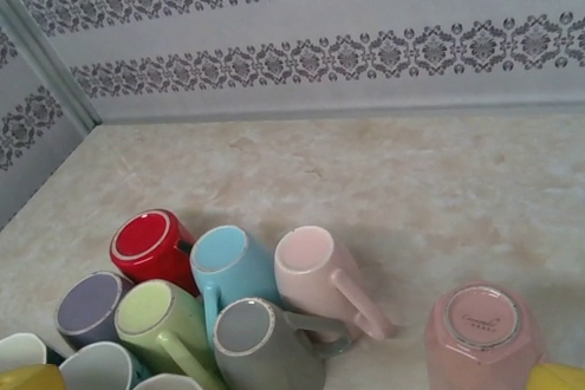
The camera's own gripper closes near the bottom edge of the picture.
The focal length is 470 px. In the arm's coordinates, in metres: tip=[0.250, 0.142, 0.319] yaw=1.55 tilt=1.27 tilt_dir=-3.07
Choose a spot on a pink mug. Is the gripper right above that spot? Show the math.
Pink mug: pixel (482, 353)
Spot straight below the gripper: below the picture
Error right in the picture ≈ 0.061 m
Error up in the picture ≈ 0.101 m
Picture right, in the arm's axes = (cos(yaw), sin(yaw)) = (cos(1.55), sin(1.55)) = (0.021, 1.000)
Picture up, in the arm's axes = (-sin(yaw), cos(yaw)) = (-1.000, 0.021)
Move = error right * picture right + error up * picture up = 0.061 * (0.021, 1.000) + 0.101 * (-1.000, 0.021) = (-0.100, 0.063) m
Goal = tip + move = (0.250, 0.142) + (-0.100, 0.063) = (0.150, 0.205) m
Length of the move = sqrt((-0.100)^2 + 0.063^2) = 0.118 m
Lined up (within 0.02 m)? 0.118 >= 0.02, so no
